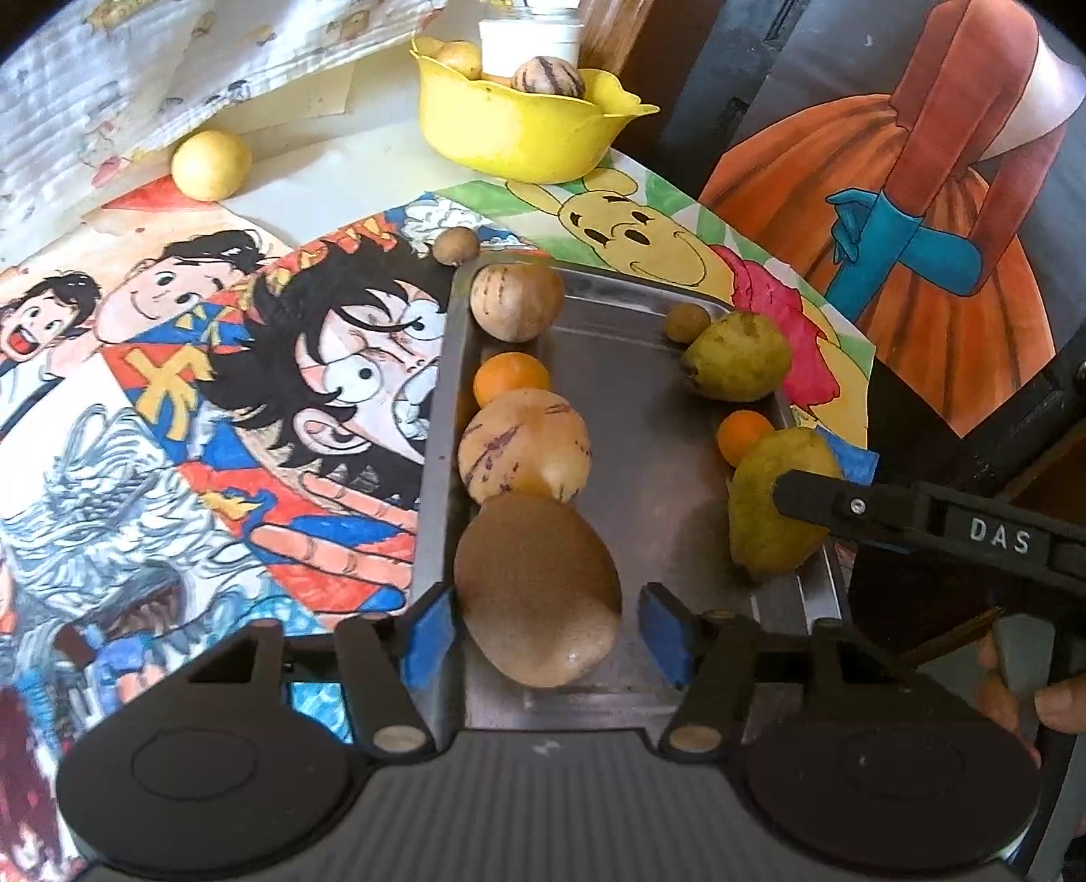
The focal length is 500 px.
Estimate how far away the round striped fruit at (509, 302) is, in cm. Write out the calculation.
Physical size: about 4.7 cm
Edges: (469, 304), (562, 301)
Size in the image = sqrt((562 - 469)^2 + (304 - 301)^2) = 93 px
Depth = focal length * physical size / size in the image = 500 * 4.7 / 93 = 25.3 cm
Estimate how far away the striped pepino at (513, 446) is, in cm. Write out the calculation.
Physical size: about 5.0 cm
Edges: (457, 449), (590, 443)
Size in the image = sqrt((590 - 457)^2 + (449 - 443)^2) = 133 px
Depth = focal length * physical size / size in the image = 500 * 5.0 / 133 = 18.8 cm
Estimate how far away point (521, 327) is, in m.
0.243
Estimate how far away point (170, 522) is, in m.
0.153
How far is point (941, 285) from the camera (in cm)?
51.4
